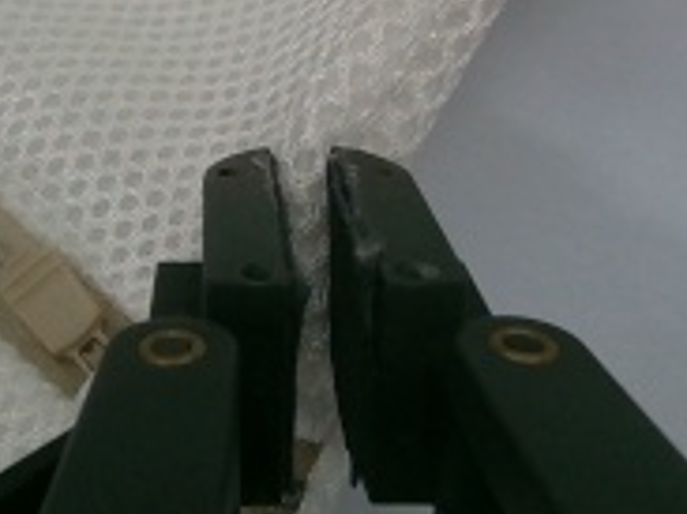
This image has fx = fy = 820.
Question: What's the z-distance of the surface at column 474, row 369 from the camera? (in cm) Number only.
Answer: 7.1

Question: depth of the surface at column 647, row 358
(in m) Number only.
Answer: 0.140

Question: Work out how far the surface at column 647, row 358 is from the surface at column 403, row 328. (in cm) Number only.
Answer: 7.7

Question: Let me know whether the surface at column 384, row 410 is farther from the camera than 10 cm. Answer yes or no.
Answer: no

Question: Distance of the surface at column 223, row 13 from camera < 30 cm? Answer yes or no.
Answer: yes

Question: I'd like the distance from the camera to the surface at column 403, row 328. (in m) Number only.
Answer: 0.077

